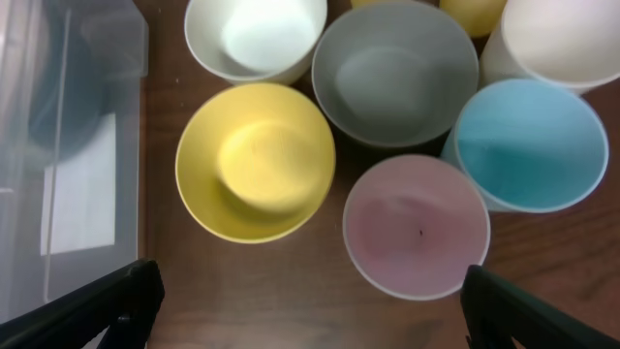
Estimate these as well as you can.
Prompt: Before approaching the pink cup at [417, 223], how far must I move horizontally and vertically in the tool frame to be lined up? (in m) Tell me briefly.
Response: Shift 0.084 m right and 0.065 m down.

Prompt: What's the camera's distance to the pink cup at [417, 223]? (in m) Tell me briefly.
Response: Depth: 0.243 m.

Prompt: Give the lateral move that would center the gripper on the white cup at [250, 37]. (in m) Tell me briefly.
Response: Looks like 0.056 m left.

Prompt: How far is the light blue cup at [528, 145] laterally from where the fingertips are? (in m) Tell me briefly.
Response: Looks like 0.154 m right.

